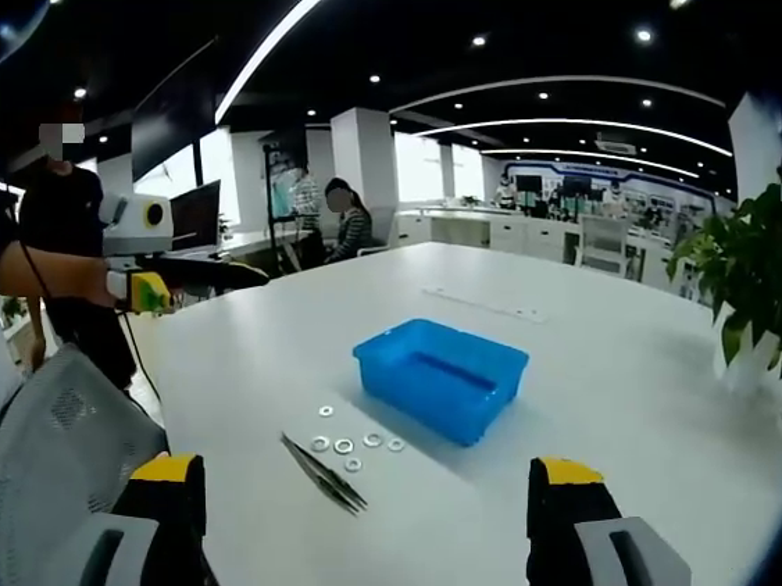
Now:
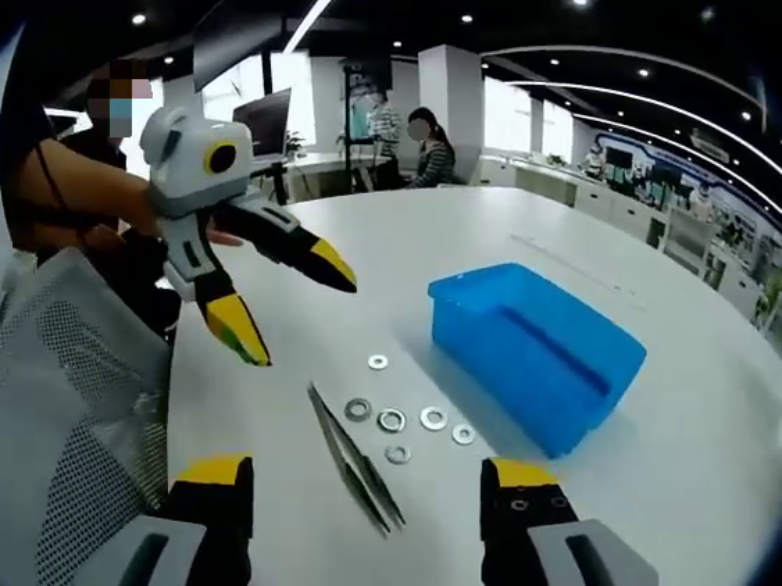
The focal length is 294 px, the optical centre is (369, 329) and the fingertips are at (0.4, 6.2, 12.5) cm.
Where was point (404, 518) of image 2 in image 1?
[366, 502]
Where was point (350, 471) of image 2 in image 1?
[322, 480]
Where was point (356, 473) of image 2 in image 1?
[327, 480]
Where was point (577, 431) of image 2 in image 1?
[479, 424]
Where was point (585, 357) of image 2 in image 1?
[481, 372]
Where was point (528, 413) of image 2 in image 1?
[438, 420]
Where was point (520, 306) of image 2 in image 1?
[425, 349]
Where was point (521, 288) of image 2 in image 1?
[424, 336]
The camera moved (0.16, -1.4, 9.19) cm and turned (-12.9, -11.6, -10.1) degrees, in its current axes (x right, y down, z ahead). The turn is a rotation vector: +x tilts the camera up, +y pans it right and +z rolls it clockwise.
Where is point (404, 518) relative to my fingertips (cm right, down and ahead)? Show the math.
In image 1: (366, 502)
Lens distortion: large, but it has little effect on this depth
Without the rotation = (366, 502) rotated by (12.9, 11.6, 10.1) degrees = (401, 425)
Parallax in y = 425 − 518 = -93 px
Pixels from centre = 425 − 329 = 96 px
Depth = (focal length × move down − pixels from centre × move ahead) / parallax = (294 × (-1.4) − 96 × 9.19) / (-93) = (-411.6 − 882.24) / (-93) = -1293.84 / (-93) = 13.9 cm
Right of the camera ≈ 2.0 cm
Down from the camera ≈ 10.6 cm
From the fingertips = (right, down, depth) − fingertips = (2.0, 10.6, 13.9) − (0.4, 6.2, 12.5) = (1.6, 4.4, 1.4) cm
Would closing now pinch that exact spot? no
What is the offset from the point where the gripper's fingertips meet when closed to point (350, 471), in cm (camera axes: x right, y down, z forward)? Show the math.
In image 1: (322, 480)
Lens distortion: too large to triangulate
Depth ≈ 16.3 cm
Right of the camera ≈ -1.1 cm
Down from the camera ≈ 8.6 cm
From the fingertips = (right, down, depth) − fingertips = (-1.1, 8.6, 16.3) − (0.4, 6.2, 12.5) = (-1.5, 2.4, 3.8) cm
Would closing now pinch that exact spot? no
